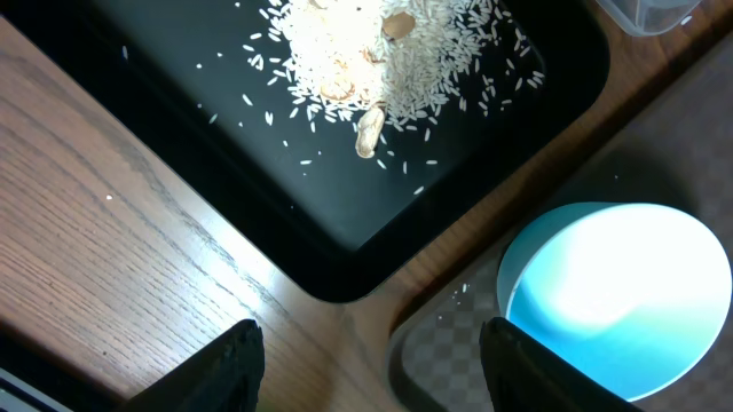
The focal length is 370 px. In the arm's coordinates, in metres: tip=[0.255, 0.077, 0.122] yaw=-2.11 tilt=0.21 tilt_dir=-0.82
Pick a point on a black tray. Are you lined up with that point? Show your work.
Black tray: pixel (337, 222)
Spot straight below the gripper: (354, 208)
Gap right in the picture: about -0.011 m
Gap up in the picture: about -0.009 m
Picture right, in the arm's axes = (cos(yaw), sin(yaw)) = (cos(-2.11), sin(-2.11)) = (-0.513, -0.858)
Picture up, in the arm's axes = (-sin(yaw), cos(yaw)) = (0.858, -0.513)
Move = gap right * picture right + gap up * picture up = -0.011 * (-0.513, -0.858) + (-0.009) * (0.858, -0.513) = (-0.002, 0.014) m
Target = tip + move = (0.255, 0.077) + (-0.002, 0.014) = (0.253, 0.091) m
Distance to move = sqrt((-0.002)^2 + 0.014^2) = 0.014 m
Lined up (within 0.02 m)? 0.014 < 0.02, so yes
